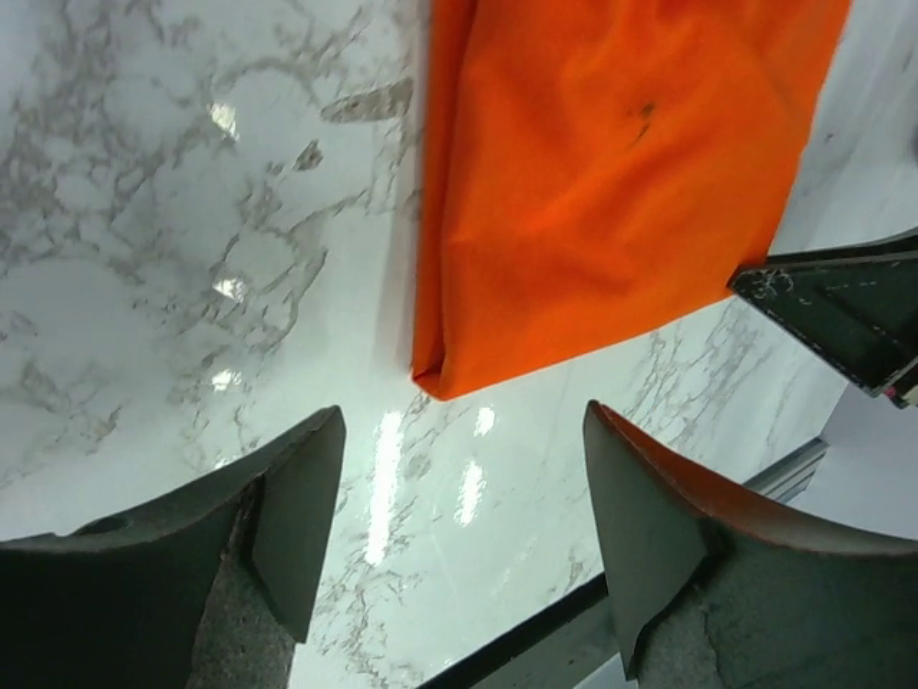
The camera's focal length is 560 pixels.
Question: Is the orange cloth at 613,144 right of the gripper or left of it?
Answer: right

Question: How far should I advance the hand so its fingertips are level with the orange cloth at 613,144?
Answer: about 7.5 cm

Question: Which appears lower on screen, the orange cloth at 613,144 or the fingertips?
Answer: the fingertips

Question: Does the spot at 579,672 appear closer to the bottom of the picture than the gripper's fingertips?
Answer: yes

